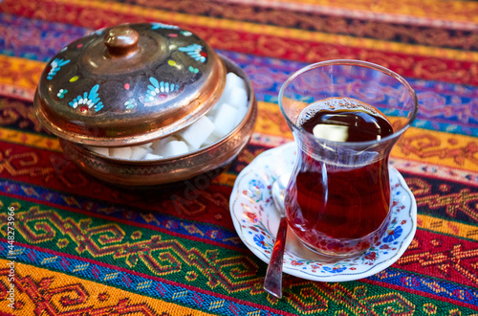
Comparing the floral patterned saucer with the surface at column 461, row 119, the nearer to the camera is the floral patterned saucer.
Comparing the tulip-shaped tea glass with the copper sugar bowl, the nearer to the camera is the tulip-shaped tea glass.
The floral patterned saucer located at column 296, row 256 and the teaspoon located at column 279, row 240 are 0.5 in apart.
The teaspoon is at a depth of 14.2 in.
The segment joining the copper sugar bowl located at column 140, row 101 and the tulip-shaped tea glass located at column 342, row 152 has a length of 4.8 in.
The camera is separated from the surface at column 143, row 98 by 14.7 in.
